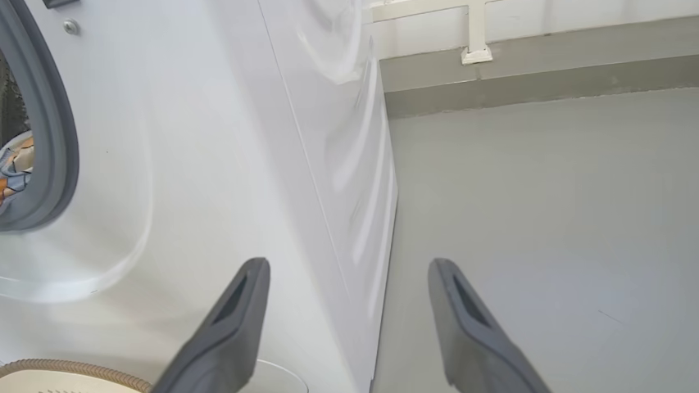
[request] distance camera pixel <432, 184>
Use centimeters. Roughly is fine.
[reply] About 73 cm
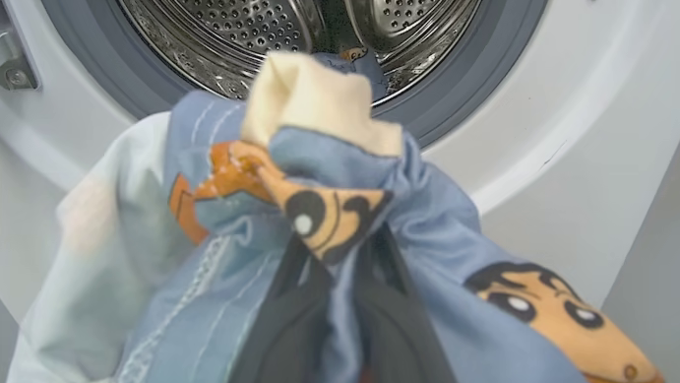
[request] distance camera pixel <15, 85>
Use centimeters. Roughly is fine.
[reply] About 32 cm
